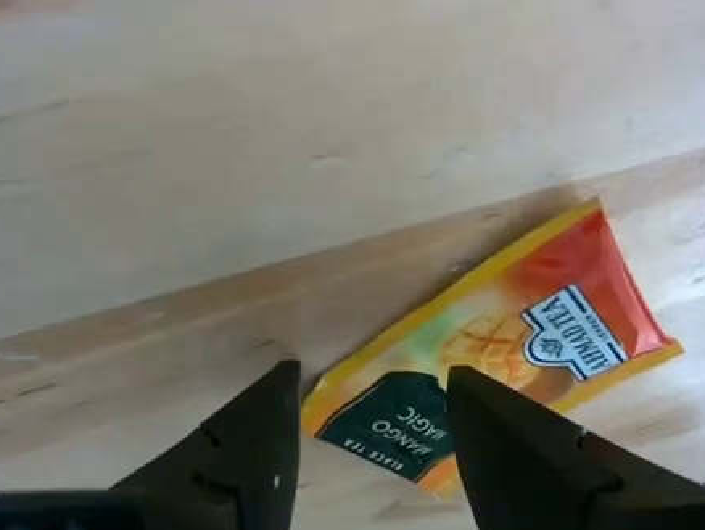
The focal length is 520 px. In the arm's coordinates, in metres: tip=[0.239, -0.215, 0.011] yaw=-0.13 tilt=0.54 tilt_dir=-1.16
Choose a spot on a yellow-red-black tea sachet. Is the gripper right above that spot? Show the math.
Yellow-red-black tea sachet: pixel (504, 348)
Where the gripper would land: (370, 367)
Gap right in the image ≈ 0.029 m
Gap up in the image ≈ 0.002 m
Image right, in the arm's axes = (cos(yaw), sin(yaw)) = (cos(-0.13), sin(-0.13)) = (0.992, -0.130)
Image up, in the arm's axes = (-sin(yaw), cos(yaw)) = (0.130, 0.992)
Move = gap right × image right + gap up × image up = 0.029 × (0.992, -0.130) + 0.002 × (0.130, 0.992) = (0.029, -0.002) m
Goal = tip + move = (0.239, -0.215) + (0.029, -0.002) = (0.268, -0.217) m
Distance to move = √(0.029² + (-0.002)²) = 0.029 m
Lined up (within 0.02 m)? 0.029 ≥ 0.02, so no
